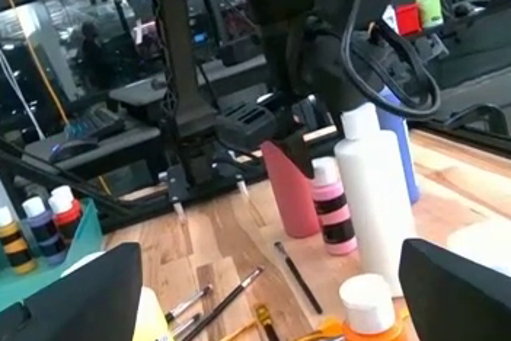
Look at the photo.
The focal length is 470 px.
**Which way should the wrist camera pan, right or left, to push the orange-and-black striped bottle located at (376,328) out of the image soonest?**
left

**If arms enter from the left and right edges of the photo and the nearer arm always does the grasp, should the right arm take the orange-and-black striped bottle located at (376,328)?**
yes

